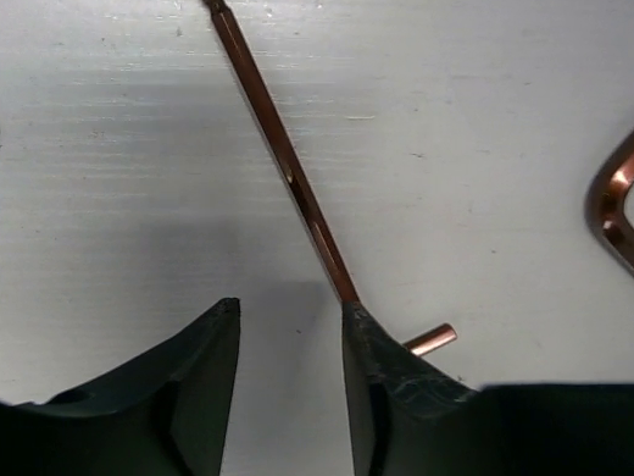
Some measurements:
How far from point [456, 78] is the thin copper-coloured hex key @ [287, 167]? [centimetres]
~6.0 cm
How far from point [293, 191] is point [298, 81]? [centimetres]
~3.3 cm
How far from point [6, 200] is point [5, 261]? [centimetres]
~2.0 cm
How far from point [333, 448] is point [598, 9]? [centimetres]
~18.7 cm
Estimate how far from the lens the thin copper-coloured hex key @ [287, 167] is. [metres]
The camera is 0.149 m from the thin copper-coloured hex key @ [287, 167].
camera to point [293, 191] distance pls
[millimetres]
152 mm from the camera.
